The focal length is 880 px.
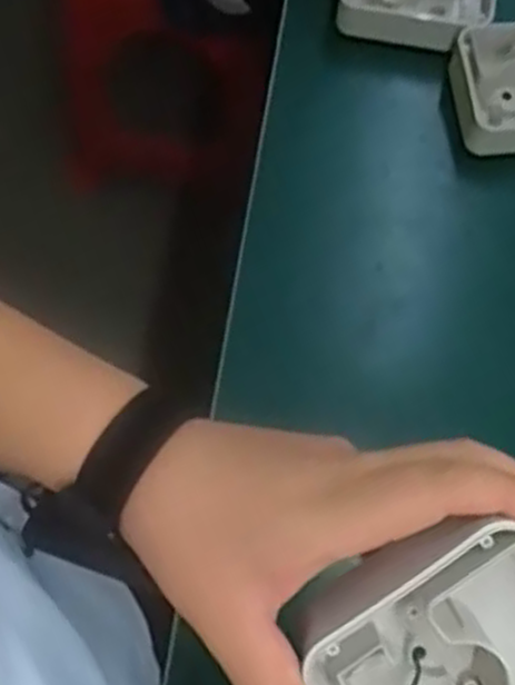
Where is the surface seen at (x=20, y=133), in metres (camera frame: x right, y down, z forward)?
(-0.337, -0.297, 1.253)

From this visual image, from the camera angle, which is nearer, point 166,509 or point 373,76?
point 166,509

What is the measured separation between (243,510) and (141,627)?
0.536 ft

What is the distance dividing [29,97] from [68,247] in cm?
35.2

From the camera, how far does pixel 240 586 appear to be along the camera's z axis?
30.7 centimetres

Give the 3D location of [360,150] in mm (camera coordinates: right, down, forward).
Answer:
(85, -157, 727)

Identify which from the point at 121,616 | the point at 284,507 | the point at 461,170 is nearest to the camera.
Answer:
the point at 284,507

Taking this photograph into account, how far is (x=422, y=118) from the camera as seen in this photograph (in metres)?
0.71

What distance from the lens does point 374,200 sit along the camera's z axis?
71.6 centimetres

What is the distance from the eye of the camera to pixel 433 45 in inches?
28.71

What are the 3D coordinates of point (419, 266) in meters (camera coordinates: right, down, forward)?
(0.130, -0.061, 0.707)

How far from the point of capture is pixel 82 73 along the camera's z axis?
3.848 feet

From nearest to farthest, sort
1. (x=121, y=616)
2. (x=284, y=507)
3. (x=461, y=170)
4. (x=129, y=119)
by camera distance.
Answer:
1. (x=284, y=507)
2. (x=121, y=616)
3. (x=461, y=170)
4. (x=129, y=119)

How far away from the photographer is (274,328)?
0.74 m

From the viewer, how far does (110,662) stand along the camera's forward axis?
0.40 m

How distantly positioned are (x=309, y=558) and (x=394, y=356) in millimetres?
414

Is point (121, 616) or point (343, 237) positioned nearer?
point (121, 616)

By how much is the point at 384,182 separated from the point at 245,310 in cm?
15.9

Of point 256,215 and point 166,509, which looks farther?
point 256,215

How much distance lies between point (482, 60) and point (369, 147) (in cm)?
11.1

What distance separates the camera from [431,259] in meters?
0.71

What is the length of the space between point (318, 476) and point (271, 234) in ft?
1.54

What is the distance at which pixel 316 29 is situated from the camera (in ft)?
2.47
